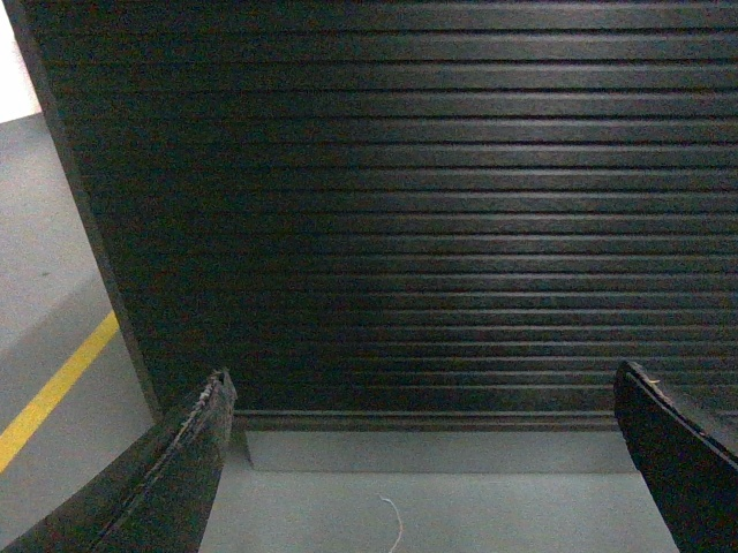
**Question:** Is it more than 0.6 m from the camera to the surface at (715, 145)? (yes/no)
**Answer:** No

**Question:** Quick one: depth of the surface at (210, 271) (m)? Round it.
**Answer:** About 0.49 m

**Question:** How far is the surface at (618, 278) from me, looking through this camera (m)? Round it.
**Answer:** About 0.48 m

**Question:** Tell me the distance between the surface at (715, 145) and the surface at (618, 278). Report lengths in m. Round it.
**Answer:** About 0.15 m

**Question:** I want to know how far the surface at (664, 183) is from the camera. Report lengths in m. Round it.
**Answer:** About 0.43 m

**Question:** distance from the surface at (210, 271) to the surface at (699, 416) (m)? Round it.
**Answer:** About 0.47 m

